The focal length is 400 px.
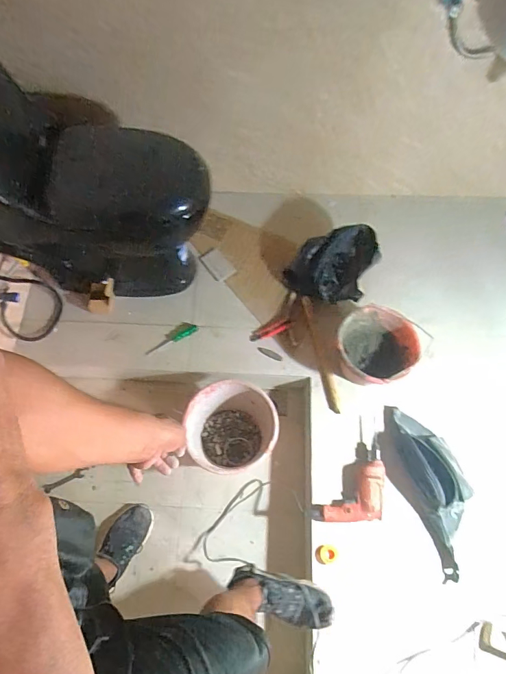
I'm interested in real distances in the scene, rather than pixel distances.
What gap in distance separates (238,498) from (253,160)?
4.242 ft

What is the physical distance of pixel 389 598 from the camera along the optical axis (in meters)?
1.05

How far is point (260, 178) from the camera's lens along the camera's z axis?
175.1 centimetres

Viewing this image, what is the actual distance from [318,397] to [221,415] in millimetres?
340

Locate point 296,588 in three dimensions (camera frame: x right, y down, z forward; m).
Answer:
(0.110, 0.653, 0.967)

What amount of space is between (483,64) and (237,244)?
894 millimetres

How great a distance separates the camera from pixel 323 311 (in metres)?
1.41

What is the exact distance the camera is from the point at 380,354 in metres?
1.31

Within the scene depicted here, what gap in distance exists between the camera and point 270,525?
122.1 cm

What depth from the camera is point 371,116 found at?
155.6 centimetres

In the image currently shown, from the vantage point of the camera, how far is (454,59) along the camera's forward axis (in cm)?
134.6

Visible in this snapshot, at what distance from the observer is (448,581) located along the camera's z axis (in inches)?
41.77

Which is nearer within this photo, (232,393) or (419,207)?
(232,393)

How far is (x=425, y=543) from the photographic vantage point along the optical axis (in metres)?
1.10

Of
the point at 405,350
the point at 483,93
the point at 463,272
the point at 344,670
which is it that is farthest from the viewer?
the point at 463,272

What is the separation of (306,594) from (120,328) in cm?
103.3

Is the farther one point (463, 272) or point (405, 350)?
point (463, 272)

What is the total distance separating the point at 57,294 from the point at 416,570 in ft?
4.85

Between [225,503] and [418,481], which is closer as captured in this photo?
[418,481]

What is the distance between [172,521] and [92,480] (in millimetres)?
308

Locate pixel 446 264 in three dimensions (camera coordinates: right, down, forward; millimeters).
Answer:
(747, -261, 1669)

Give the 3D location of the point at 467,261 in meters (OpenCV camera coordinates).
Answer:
(0.834, -0.273, 1.684)

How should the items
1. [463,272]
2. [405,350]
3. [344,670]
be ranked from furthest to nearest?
[463,272] > [405,350] > [344,670]
